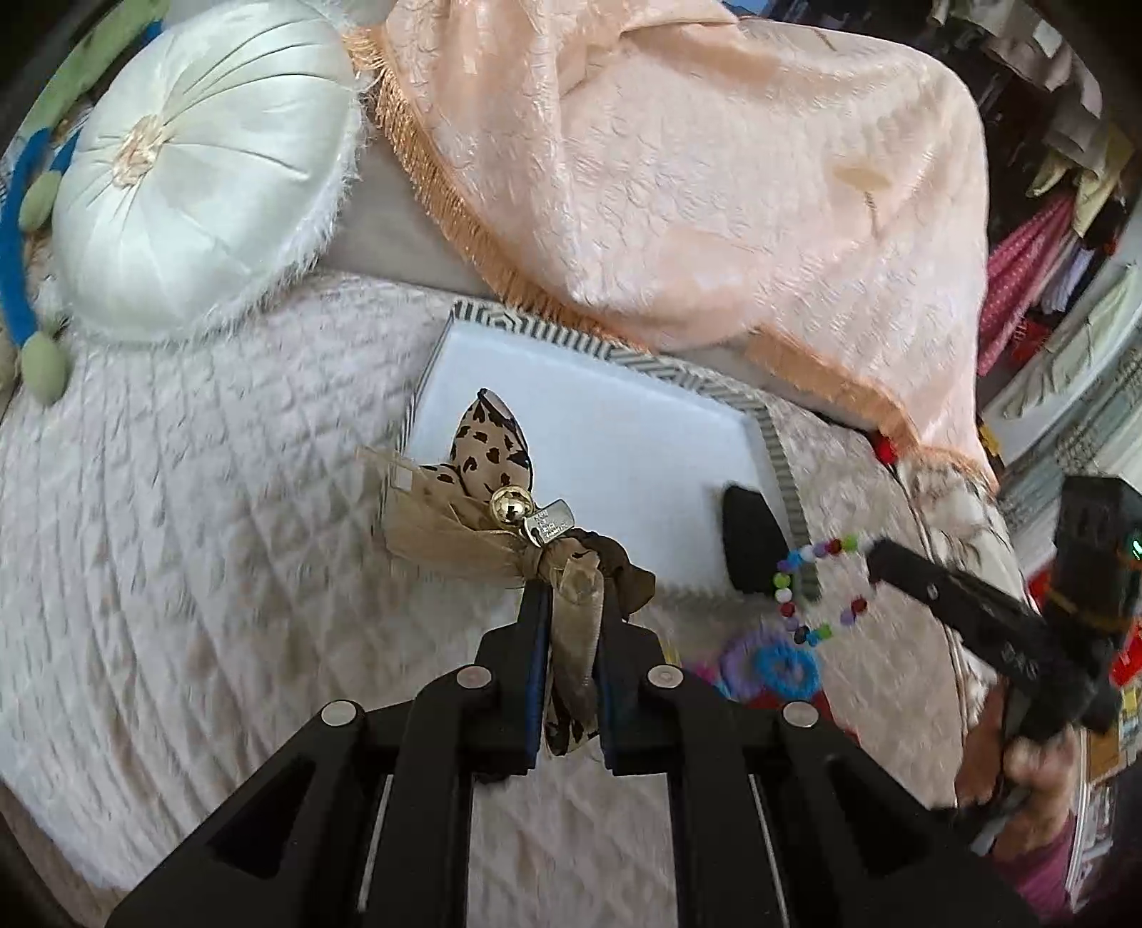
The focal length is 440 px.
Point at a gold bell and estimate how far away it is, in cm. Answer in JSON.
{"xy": [513, 504], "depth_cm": 12.7}
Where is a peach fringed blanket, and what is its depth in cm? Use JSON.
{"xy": [664, 175], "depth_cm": 35.0}
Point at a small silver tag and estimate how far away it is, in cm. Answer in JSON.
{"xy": [553, 520], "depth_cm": 12.7}
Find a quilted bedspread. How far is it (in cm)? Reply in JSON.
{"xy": [200, 581], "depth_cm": 18.6}
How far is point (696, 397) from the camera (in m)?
0.426
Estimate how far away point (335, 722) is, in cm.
6.2
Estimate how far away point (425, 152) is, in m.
0.320
